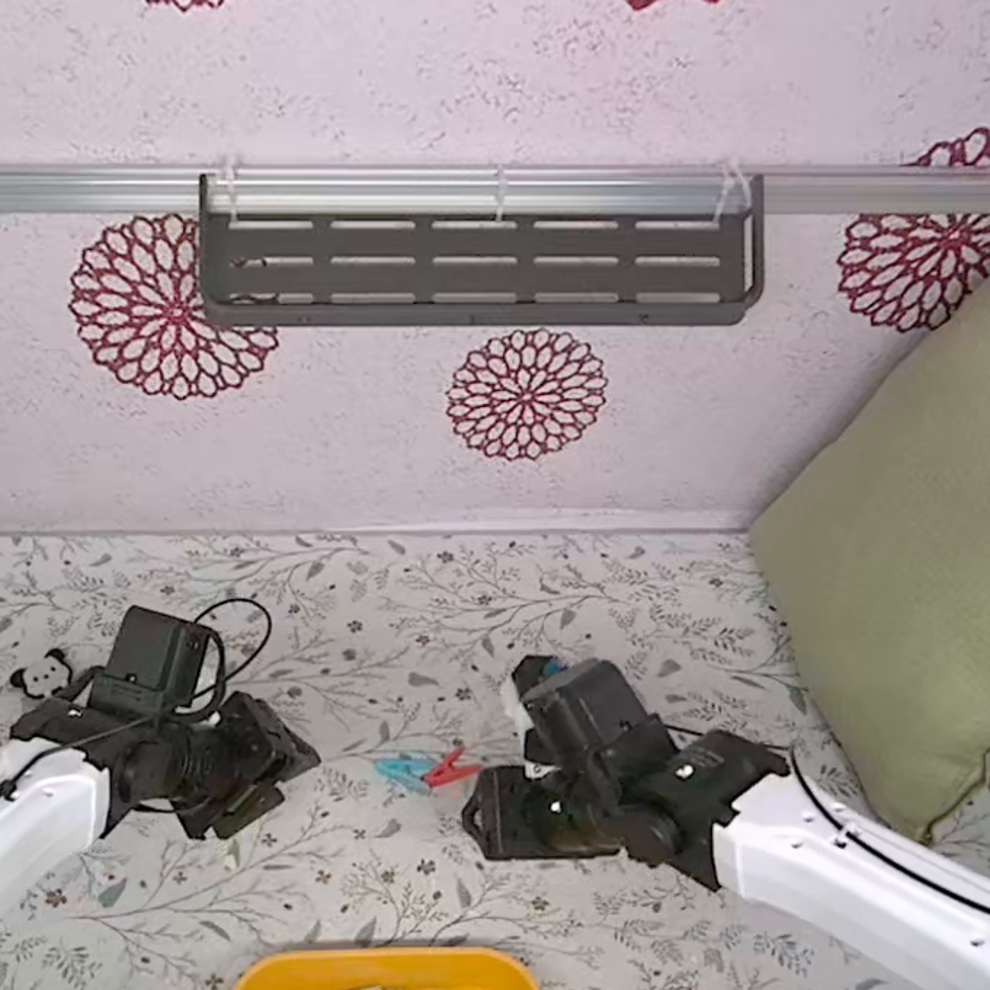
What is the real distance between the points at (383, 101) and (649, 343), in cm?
37.6
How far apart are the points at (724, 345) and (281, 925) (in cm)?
72.9
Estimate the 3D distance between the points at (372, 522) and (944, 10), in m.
0.702
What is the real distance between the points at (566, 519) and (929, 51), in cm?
55.9
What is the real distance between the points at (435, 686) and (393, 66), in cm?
56.9
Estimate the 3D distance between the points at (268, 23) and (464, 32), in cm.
15.7
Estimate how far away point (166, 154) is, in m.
0.947
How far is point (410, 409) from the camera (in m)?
1.160
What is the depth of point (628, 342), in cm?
111.0
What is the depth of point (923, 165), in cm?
96.3
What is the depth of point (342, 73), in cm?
89.0
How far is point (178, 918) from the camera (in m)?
0.950
